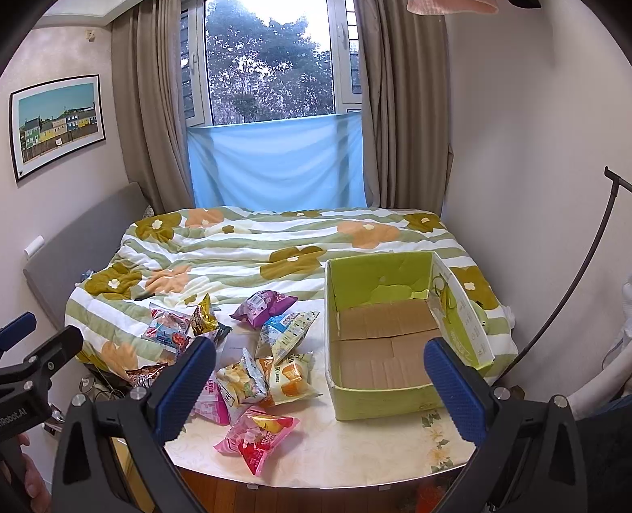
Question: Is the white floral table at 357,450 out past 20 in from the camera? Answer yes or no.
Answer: No.

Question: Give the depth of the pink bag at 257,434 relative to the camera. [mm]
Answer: Depth: 278 mm.

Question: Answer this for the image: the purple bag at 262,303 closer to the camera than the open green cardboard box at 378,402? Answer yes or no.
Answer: No.

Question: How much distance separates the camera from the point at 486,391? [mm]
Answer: Roughly 62 mm from the viewpoint.

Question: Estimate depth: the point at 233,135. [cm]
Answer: Close to 154.1 cm.

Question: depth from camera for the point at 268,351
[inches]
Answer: Somewhere near 17.6 in.

